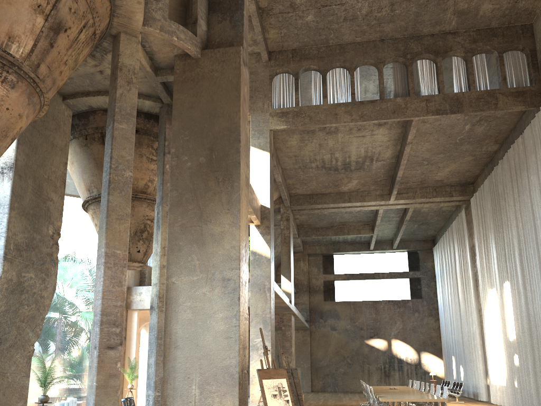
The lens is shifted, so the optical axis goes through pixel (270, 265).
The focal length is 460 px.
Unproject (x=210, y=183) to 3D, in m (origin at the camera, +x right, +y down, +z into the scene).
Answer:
(-0.89, -1.22, 6.86)

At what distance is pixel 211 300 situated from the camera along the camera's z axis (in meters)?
6.48

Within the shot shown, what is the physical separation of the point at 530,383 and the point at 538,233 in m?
4.75

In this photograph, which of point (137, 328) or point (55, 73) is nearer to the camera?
point (55, 73)

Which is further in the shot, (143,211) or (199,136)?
(143,211)

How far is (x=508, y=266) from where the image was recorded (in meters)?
16.1

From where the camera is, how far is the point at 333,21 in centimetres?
1378

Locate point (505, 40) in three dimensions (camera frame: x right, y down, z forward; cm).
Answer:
(704, -673, 1391)

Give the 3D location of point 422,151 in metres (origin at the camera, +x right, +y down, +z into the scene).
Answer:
(5.67, -4.25, 17.34)

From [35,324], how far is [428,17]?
13292mm

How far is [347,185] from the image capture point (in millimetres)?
20543

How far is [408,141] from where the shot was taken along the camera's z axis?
50.4ft

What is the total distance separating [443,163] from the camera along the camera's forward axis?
18355 mm

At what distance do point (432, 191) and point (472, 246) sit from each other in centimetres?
311

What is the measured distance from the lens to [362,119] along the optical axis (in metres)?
14.1

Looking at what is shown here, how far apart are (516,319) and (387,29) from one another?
10.3 metres

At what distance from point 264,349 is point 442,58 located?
11917 mm

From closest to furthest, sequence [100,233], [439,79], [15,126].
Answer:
1. [15,126]
2. [100,233]
3. [439,79]

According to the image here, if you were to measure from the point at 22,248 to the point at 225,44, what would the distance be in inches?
180

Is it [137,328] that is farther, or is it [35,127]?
[137,328]

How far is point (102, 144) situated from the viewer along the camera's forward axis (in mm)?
8938

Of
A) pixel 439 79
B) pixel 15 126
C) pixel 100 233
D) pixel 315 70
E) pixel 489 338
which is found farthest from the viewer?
pixel 489 338

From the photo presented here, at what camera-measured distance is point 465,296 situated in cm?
2195
